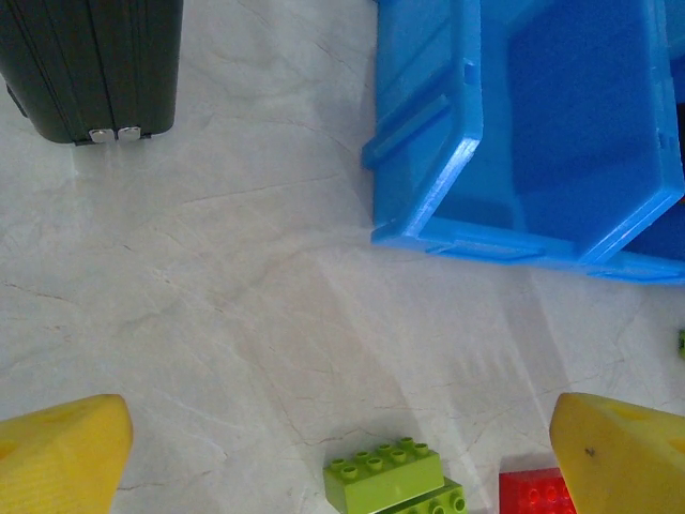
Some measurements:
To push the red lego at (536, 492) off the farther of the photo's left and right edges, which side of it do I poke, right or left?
right
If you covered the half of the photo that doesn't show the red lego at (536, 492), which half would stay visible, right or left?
right
